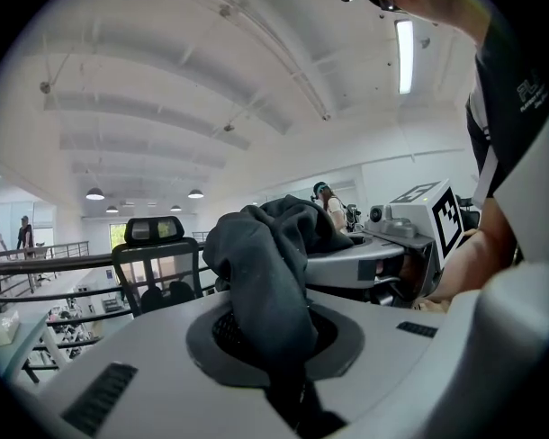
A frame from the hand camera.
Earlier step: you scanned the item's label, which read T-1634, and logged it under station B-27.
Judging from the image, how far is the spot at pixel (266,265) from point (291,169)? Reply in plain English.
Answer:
~3.68 meters
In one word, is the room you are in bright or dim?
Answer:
Bright
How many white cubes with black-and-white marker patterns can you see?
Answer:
I can see one white cube with marker patterns.
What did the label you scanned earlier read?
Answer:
The label read T-1634.
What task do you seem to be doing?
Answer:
Handling a piece of dark fabric
